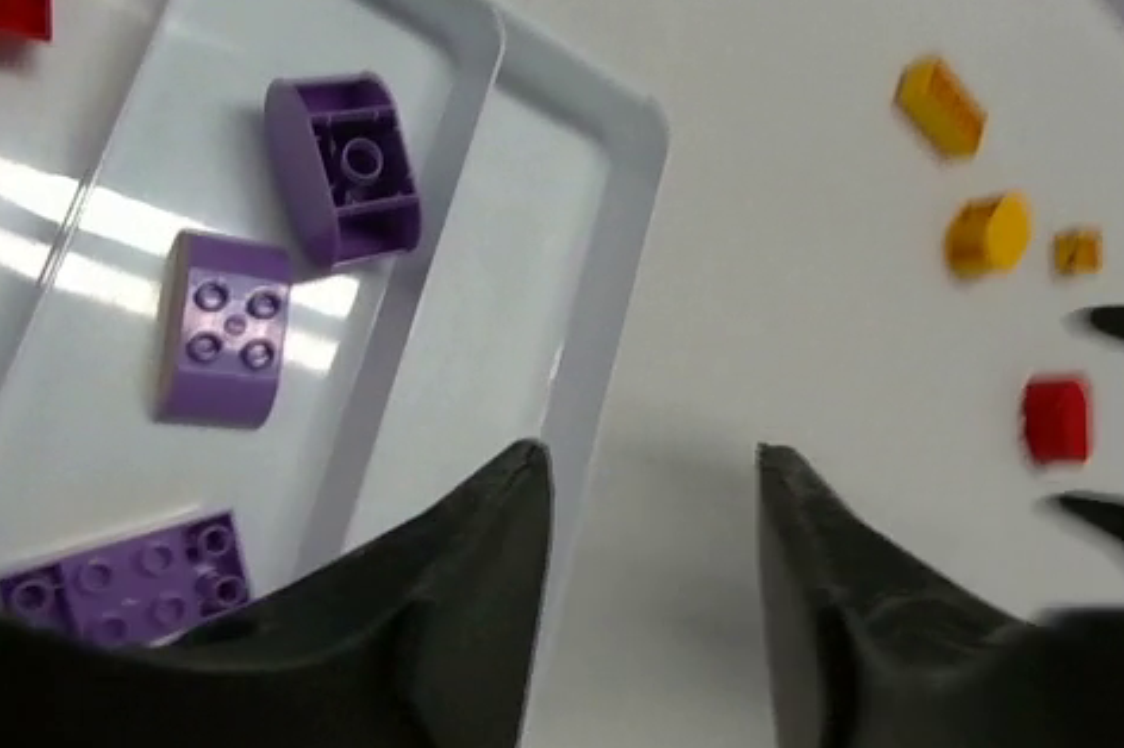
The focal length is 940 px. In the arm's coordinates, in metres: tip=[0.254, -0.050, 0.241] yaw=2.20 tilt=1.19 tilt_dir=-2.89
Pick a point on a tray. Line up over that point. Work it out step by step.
Tray: at (446, 351)
Spot straight below the gripper: (230, 485)
Error right in the image: about 0.076 m
Error up in the image: about 0.053 m
Image right, in the arm's axes = (cos(yaw), sin(yaw)) = (cos(2.20), sin(2.20)) = (-0.589, 0.808)
Image up, in the arm's axes = (-sin(yaw), cos(yaw)) = (-0.808, -0.589)
Move = error right * image right + error up * image up = 0.076 * (-0.589, 0.808) + 0.053 * (-0.808, -0.589) = (-0.088, 0.030) m
Target = tip + move = (0.254, -0.050) + (-0.088, 0.030) = (0.166, -0.020) m
Length of the move = sqrt((-0.088)^2 + 0.030^2) = 0.093 m
Lined up before the move (within 0.02 m)? 0.093 >= 0.02, so no
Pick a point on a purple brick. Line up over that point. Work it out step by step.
Purple brick: at (139, 589)
Spot straight below the gripper: (230, 485)
Error right in the image: about -0.029 m
Error up in the image: about -0.032 m
Image right, in the arm's axes = (cos(yaw), sin(yaw)) = (cos(2.20), sin(2.20)) = (-0.589, 0.808)
Image up, in the arm's axes = (-sin(yaw), cos(yaw)) = (-0.808, -0.589)
Move = error right * image right + error up * image up = -0.029 * (-0.589, 0.808) + (-0.032) * (-0.808, -0.589) = (0.043, -0.005) m
Target = tip + move = (0.254, -0.050) + (0.043, -0.005) = (0.297, -0.055) m
Length of the move = sqrt(0.043^2 + (-0.005)^2) = 0.043 m
Lined up before the move (within 0.02 m)? 0.043 >= 0.02, so no
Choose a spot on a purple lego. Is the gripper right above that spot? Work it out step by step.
Purple lego: at (334, 125)
Spot straight below the gripper: (230, 485)
Error right in the image: about 0.012 m
Error up in the image: about 0.116 m
Image right, in the arm's axes = (cos(yaw), sin(yaw)) = (cos(2.20), sin(2.20)) = (-0.589, 0.808)
Image up, in the arm's axes = (-sin(yaw), cos(yaw)) = (-0.808, -0.589)
Move = error right * image right + error up * image up = 0.012 * (-0.589, 0.808) + 0.116 * (-0.808, -0.589) = (-0.101, -0.059) m
Target = tip + move = (0.254, -0.050) + (-0.101, -0.059) = (0.153, -0.109) m
Length of the move = sqrt((-0.101)^2 + (-0.059)^2) = 0.117 m
Lined up (within 0.02 m)? 0.117 >= 0.02, so no
